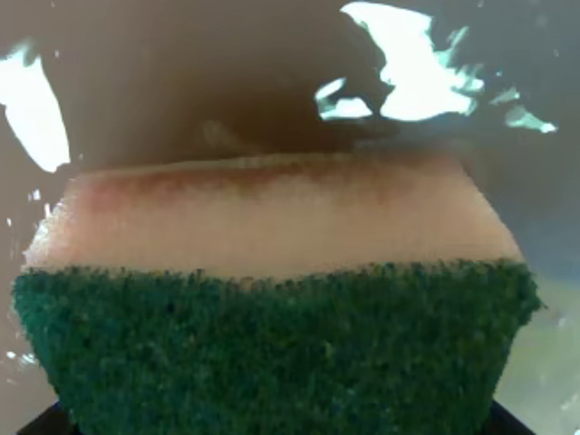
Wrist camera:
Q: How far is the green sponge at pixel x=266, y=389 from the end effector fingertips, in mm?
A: 34
